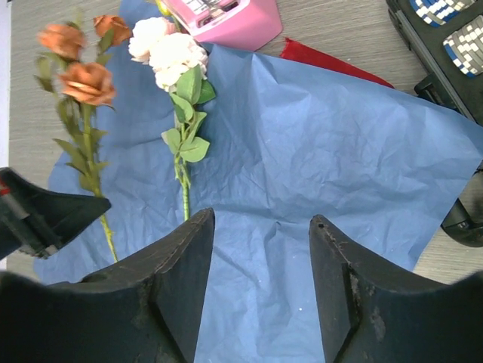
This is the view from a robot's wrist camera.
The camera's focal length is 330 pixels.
Q: lateral offset of the flower at (85, 79) from the end effector's fingertips.

19.2 centimeters to the left or so.

Determine the left-right offset of the blue paper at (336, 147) from the fingertips.

I'd say 6.8 centimeters to the right.

How far is the flower at (85, 79) from me, looking through this camera?

The camera is 34.7 centimeters from the flower at (85, 79).

